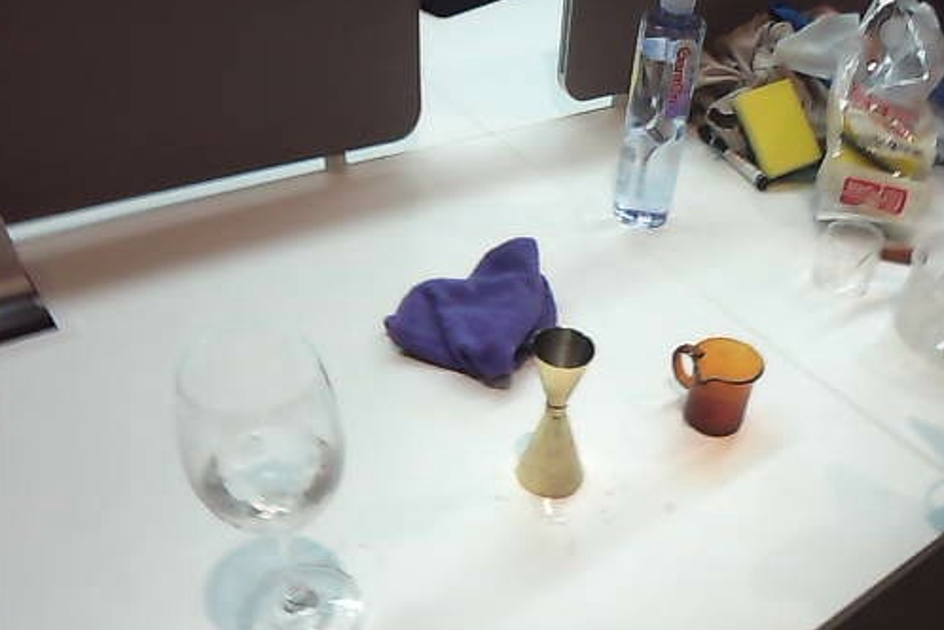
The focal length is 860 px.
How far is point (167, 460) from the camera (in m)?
0.630
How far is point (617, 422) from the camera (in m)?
0.711
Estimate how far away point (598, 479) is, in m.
0.663
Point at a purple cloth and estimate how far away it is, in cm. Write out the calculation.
Location: (469, 325)
Edges: (416, 354), (548, 289)
Size in the image = √((548 - 416)² + (354 - 289)²) = 147 px
True size ≈ 12.8 cm
Depth = focal length × true size / size in the image = 860 × 12.8 / 147 = 74.9 cm
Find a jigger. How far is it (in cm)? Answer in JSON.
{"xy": [550, 467], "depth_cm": 62.5}
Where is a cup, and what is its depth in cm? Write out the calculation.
Location: (726, 367)
Edges: (711, 337), (734, 431)
Size in the image = √((734 - 711)² + (431 - 337)²) = 97 px
True size ≈ 7.9 cm
Depth = focal length × true size / size in the image = 860 × 7.9 / 97 = 70.0 cm
